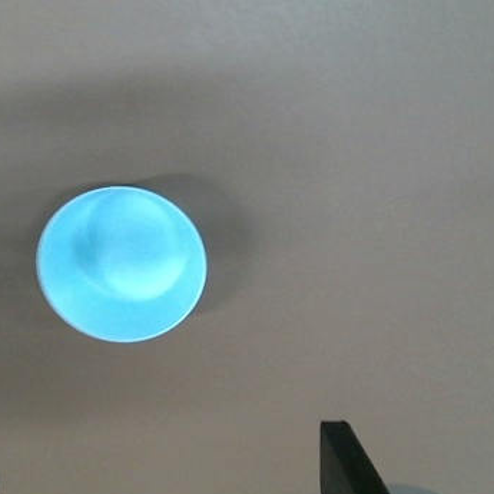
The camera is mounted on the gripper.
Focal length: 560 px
**Question:** Along the tool's pointing axis, how far past the tip is the blue bowl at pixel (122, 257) (mm)? Just the number.
**Answer:** 281

**Question:** Which way should you move, and how far in each direction, so you point directly at the blue bowl (mm)? Just the number. Use signs: + is right and down.
**Answer:** -44, -7

